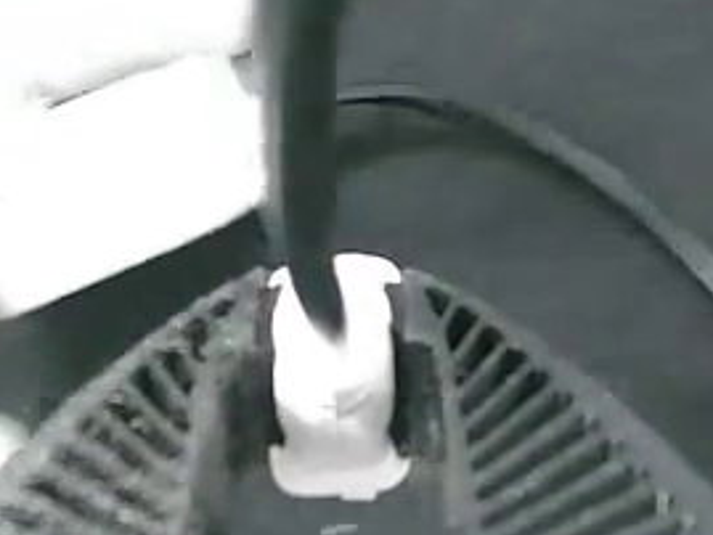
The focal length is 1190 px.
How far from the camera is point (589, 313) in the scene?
187 mm

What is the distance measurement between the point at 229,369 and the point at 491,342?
0.026m

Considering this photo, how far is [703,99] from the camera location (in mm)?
196

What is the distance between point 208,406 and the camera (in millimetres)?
109

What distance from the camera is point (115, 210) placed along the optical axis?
19.1 cm

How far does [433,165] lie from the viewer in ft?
0.650

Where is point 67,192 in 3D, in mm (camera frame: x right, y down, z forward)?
(-45, -12, 191)

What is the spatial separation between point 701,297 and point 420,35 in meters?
0.066

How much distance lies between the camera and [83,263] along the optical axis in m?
0.191

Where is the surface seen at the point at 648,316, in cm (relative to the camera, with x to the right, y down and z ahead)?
(4.6, 0.8, 18.6)

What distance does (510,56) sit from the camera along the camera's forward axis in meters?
0.202

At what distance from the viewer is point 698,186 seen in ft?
0.627

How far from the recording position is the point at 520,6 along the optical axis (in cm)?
20.6

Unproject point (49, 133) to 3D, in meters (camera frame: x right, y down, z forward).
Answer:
(-0.049, -0.022, 0.195)

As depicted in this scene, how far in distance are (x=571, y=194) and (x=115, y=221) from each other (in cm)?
7.3

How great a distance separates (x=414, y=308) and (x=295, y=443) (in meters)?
0.018
